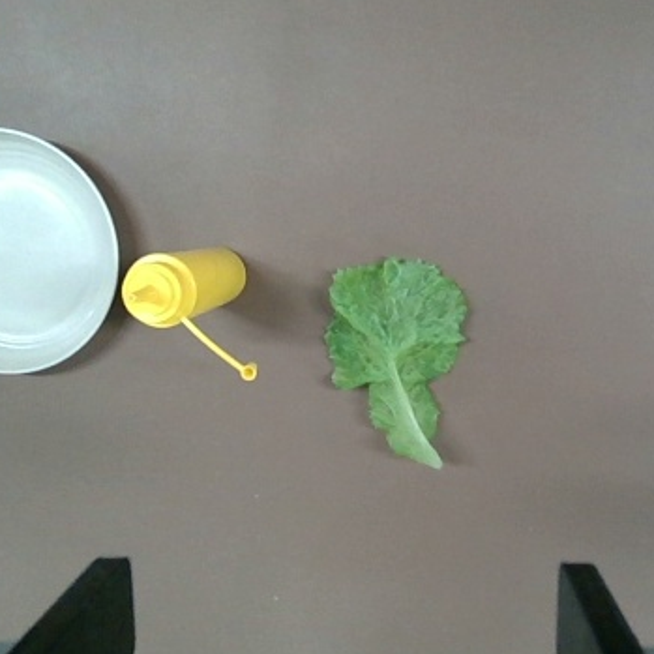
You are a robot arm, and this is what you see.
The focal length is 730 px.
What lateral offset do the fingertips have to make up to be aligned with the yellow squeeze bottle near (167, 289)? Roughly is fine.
0.13 meters to the left.
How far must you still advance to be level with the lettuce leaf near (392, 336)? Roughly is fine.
0.42 meters.
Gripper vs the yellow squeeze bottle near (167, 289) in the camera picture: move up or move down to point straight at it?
Up.
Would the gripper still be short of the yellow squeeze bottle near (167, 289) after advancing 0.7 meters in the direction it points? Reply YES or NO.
NO.
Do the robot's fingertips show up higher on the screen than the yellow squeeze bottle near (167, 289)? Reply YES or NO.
NO.
